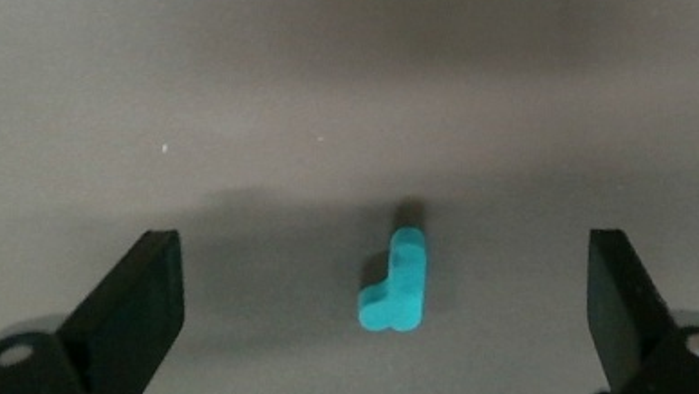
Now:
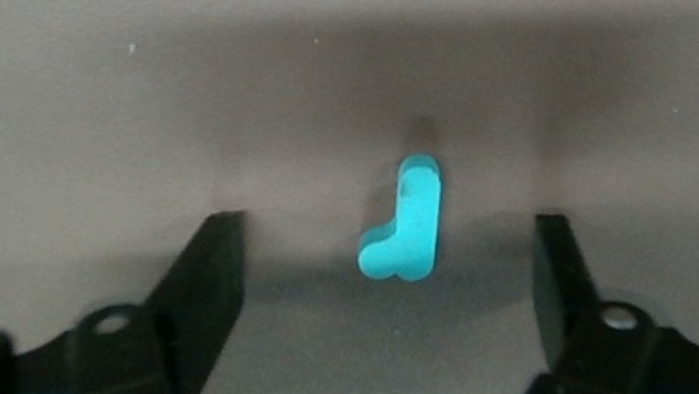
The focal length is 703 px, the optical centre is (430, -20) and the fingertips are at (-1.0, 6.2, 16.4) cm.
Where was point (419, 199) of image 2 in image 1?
[408, 269]
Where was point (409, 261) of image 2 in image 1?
[401, 315]
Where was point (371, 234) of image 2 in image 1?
[367, 293]
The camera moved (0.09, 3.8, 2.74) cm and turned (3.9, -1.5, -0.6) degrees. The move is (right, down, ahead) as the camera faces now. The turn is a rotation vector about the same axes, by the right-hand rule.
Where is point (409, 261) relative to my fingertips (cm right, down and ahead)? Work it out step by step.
In image 1: (401, 315)
Lens distortion: small
Without the rotation = (401, 315) rotated by (-3.9, 1.5, 0.6) degrees = (415, 375)
Parallax in y = 375 - 261 = 114 px
Pixels from centre = 375 - (-20) = 395 px
Depth = (focal length × move down - pixels from centre × move ahead) / parallax = (703 × 3.8 - 395 × 2.74) / 114 = (2671.4 - 1082.3) / 114 = 1589.1 / 114 = 13.9 cm
Right of the camera = (x - centre x) × depth / focal length = (409 - 430) × 13.9 / 703 = -0.4 cm
Down from the camera = (y - centre y) × depth / focal length = (261 - (-20)) × 13.9 / 703 = 5.6 cm
Offset = (right, down, depth) - fingertips = (-0.4, 5.6, 13.9) - (-1.0, 6.2, 16.4) = (0.6, -0.6, -2.5) cm
Would the fingertips close on that exact spot? yes
